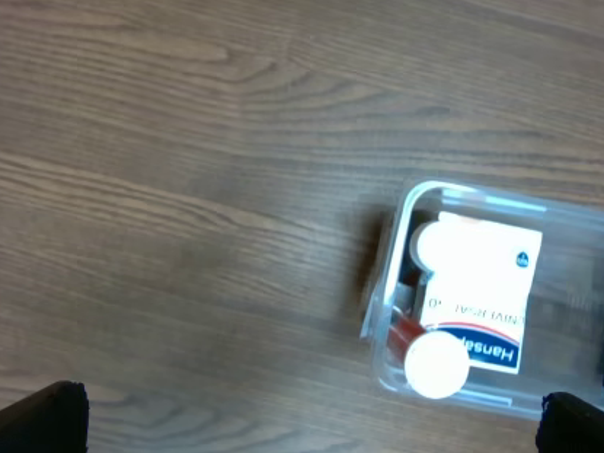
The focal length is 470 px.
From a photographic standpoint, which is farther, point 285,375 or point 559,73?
point 559,73

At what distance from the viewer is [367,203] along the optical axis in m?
0.384

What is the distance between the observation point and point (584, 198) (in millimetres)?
393

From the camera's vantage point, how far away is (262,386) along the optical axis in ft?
1.221

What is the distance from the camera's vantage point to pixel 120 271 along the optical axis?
0.372m

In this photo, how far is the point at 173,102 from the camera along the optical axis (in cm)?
38.1

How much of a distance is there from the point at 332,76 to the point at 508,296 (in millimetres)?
219

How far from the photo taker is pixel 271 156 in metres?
0.382

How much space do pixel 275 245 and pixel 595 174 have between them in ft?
0.909

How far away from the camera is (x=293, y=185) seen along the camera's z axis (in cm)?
38.2

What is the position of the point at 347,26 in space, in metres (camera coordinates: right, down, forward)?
(0.037, -0.163, 0.391)

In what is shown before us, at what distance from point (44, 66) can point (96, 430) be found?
0.288 meters

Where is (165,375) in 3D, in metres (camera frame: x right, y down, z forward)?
(-0.107, 0.117, 0.369)

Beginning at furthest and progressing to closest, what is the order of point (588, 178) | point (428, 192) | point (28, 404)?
1. point (588, 178)
2. point (428, 192)
3. point (28, 404)

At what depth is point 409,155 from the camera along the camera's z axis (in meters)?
0.388

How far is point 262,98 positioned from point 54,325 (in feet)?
0.793

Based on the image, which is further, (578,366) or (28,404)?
(578,366)

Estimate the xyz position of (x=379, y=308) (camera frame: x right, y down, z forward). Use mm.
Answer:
(47, 50, 288)

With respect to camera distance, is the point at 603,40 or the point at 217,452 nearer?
the point at 217,452

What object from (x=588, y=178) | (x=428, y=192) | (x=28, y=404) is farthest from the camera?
(x=588, y=178)

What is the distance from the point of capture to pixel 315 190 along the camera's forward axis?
0.382m

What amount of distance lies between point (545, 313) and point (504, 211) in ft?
0.301

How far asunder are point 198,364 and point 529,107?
1.129ft
